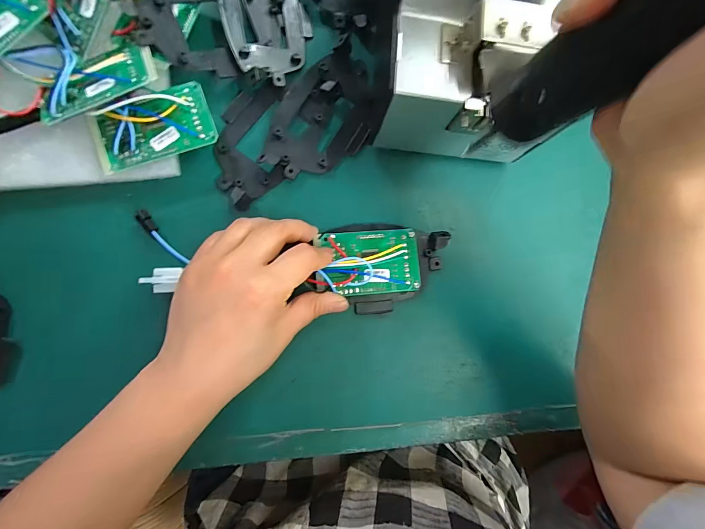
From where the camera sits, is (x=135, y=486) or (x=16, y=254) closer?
(x=135, y=486)

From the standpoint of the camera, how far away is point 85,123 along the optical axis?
0.241m

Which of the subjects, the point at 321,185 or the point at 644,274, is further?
the point at 321,185

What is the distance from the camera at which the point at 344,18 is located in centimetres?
28.6

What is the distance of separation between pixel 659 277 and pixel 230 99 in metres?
0.292

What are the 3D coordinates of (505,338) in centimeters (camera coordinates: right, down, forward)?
(12.4, 6.0, 27.7)

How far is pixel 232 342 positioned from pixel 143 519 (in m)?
0.498

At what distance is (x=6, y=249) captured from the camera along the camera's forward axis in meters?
0.239

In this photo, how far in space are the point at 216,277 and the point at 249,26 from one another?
0.215m

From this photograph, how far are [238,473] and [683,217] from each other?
0.426m

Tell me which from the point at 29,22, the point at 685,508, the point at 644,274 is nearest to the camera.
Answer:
the point at 644,274

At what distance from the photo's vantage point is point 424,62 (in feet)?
0.685

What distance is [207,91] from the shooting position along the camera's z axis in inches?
10.52

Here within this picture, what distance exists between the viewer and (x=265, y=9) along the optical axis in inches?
10.99

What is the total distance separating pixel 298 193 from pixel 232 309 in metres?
0.118

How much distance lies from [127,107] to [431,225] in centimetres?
24.2

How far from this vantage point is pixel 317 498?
332mm

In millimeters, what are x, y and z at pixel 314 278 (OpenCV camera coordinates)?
(-29, 10, 260)

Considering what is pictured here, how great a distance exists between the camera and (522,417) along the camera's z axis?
0.914 feet

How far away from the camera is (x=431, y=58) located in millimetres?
209

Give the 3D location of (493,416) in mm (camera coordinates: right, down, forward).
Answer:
(113, 122, 274)

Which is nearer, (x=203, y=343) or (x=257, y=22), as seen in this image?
(x=203, y=343)

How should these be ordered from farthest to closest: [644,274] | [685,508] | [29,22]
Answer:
[29,22] → [685,508] → [644,274]
